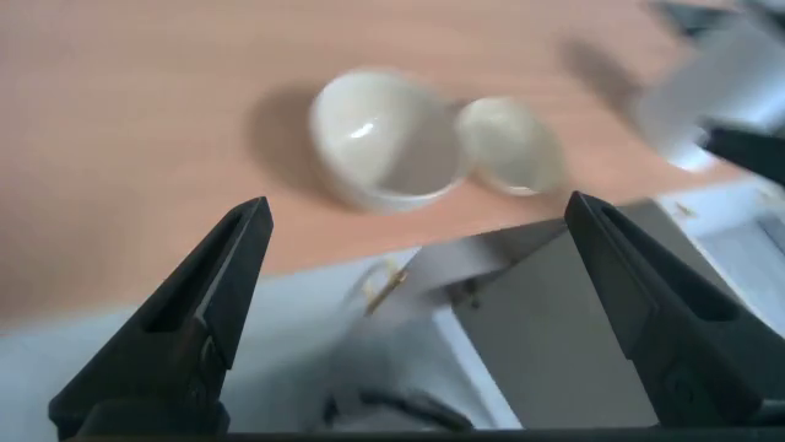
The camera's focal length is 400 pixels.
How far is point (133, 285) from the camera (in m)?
0.298
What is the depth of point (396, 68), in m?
0.484
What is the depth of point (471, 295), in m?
1.077
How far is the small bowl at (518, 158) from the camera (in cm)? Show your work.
True size ≈ 13.3 cm
Edge pixels: (489, 97), (535, 193)
Size in pixels = √((535 - 489)² + (193 - 97)²) = 106 px
Distance from the camera = focal length × true size / size in pixels = 400 × 13.3 / 106 = 50.2 cm
